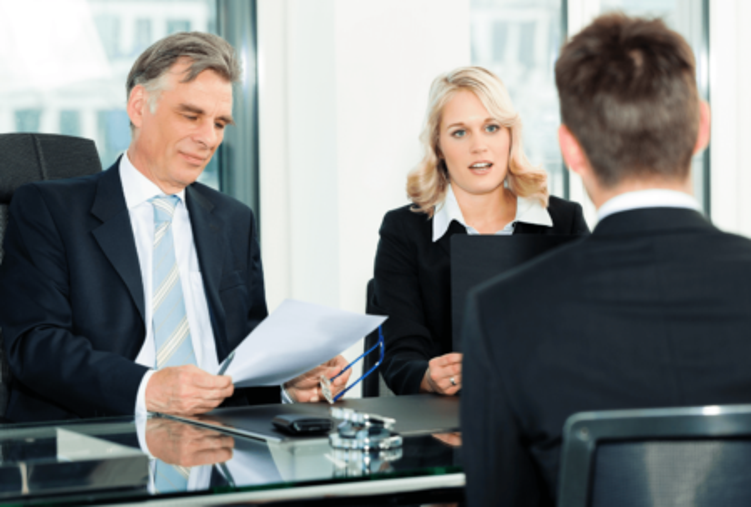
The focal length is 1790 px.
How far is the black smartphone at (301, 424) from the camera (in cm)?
235.1
